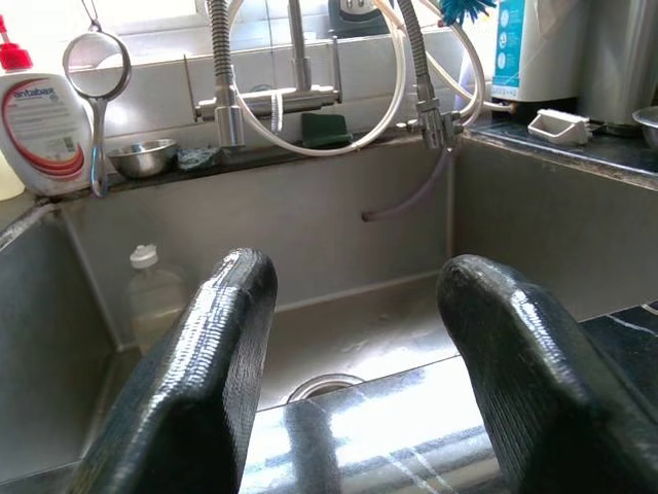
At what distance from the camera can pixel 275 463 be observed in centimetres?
12.6

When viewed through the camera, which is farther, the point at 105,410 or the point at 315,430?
the point at 105,410

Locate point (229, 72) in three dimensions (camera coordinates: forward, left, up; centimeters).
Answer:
(34.5, 8.6, 14.5)

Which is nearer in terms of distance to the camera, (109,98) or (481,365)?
(481,365)

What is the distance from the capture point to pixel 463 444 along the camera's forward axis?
0.415 ft

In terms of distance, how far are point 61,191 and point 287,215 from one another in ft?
0.901

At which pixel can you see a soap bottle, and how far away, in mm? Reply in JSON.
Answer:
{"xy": [40, 133], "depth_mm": 460}

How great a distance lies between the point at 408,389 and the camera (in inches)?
5.86

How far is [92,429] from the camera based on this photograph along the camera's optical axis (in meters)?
0.446

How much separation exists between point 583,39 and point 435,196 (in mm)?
259

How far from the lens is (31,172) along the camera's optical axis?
1.536ft

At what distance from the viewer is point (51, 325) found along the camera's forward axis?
1.371 ft

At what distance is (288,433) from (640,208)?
0.347 m

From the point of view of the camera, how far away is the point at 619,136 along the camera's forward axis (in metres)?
0.439

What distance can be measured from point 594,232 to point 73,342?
549 mm

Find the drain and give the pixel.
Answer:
[324, 385]

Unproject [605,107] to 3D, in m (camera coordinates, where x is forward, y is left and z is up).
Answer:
(0.455, -0.305, 0.153)

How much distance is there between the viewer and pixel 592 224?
0.383 meters

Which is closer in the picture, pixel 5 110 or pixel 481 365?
pixel 481 365
